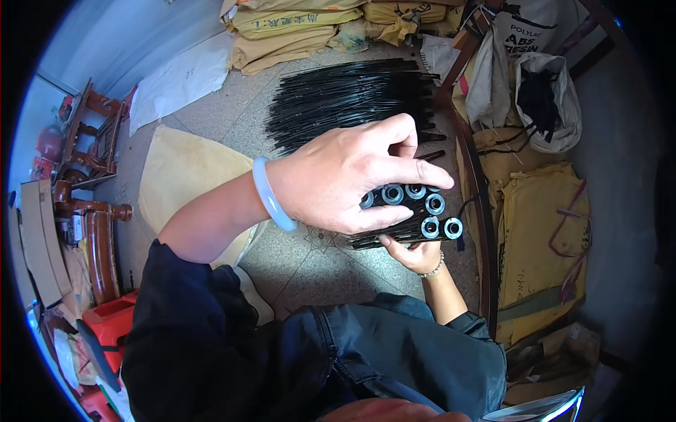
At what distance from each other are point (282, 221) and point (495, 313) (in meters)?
0.772

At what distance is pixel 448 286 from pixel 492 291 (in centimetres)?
42.9

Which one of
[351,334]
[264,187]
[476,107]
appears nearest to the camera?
[264,187]

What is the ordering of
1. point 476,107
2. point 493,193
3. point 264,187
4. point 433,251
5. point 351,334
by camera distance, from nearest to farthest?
point 264,187, point 351,334, point 433,251, point 476,107, point 493,193

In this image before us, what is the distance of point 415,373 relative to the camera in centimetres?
18.1

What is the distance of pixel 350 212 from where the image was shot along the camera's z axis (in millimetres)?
158

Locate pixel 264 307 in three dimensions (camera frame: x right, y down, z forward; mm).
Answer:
(-266, 350, 650)

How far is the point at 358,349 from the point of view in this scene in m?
0.222

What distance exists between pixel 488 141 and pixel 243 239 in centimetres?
91.2

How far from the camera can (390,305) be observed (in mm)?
315

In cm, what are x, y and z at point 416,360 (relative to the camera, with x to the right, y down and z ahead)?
(8.9, 18.4, 19.7)

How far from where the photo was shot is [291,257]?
710 millimetres

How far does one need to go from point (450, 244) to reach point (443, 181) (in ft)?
2.093

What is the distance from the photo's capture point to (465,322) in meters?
0.290

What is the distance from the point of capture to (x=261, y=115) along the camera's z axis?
794mm

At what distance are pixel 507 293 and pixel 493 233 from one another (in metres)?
0.296

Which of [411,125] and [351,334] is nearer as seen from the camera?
[411,125]

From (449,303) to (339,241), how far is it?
1.488 ft

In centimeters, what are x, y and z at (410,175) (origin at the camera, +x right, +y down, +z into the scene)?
(4.9, -2.1, 14.8)

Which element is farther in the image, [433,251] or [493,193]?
[493,193]

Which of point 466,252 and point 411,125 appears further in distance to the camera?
point 466,252

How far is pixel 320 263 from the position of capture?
2.310ft

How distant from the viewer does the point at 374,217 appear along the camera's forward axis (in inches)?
6.61
